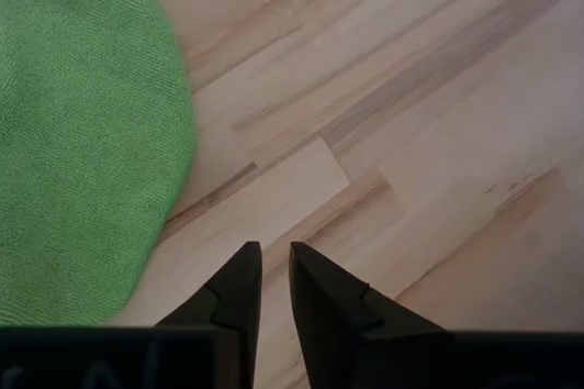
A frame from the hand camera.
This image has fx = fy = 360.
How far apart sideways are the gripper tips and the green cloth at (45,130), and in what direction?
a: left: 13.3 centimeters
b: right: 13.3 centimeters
a
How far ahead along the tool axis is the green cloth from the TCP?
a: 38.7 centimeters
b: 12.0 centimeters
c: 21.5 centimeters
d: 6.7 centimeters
b
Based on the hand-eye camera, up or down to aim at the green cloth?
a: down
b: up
b
